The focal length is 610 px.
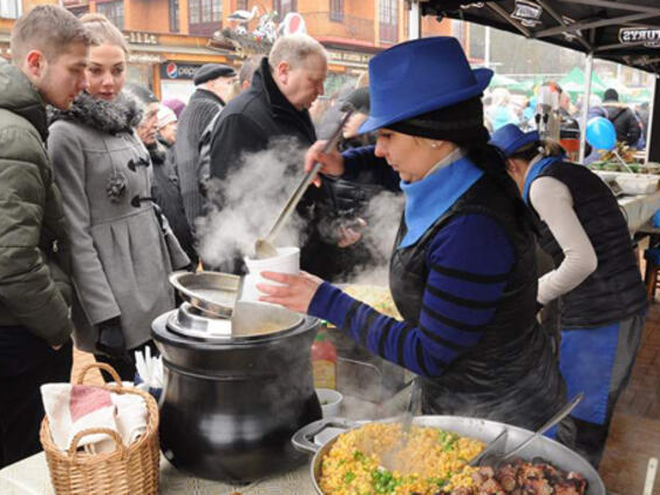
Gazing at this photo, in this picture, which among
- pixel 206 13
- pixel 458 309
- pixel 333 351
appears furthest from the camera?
pixel 206 13

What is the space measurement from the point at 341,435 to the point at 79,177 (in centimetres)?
182

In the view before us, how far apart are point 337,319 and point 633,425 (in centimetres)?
271

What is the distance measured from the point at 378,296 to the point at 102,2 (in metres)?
21.5

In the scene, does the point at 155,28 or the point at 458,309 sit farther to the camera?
the point at 155,28

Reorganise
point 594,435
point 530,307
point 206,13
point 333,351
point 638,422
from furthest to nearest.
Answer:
point 206,13
point 638,422
point 594,435
point 333,351
point 530,307

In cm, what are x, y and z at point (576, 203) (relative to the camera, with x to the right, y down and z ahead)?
(110, -20, 276)

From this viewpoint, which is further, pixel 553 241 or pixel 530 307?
pixel 553 241

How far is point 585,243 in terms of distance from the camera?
2.65 meters

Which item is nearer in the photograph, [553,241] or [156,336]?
[156,336]

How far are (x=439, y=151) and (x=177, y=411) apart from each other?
97cm

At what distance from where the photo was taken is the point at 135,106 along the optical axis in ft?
10.1

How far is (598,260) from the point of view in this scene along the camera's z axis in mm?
2901

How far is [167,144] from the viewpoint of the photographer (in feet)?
16.5

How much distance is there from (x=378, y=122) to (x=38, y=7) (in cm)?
170

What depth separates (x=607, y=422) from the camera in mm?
2969

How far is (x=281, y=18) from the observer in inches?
868

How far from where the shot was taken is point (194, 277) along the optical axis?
188 cm

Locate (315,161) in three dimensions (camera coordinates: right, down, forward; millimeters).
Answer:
(-49, -303, 2160)

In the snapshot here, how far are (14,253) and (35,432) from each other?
824 millimetres

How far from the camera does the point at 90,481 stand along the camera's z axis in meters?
1.42

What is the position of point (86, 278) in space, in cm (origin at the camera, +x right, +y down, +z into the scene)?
(-108, 14, 272)

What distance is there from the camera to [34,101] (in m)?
2.32
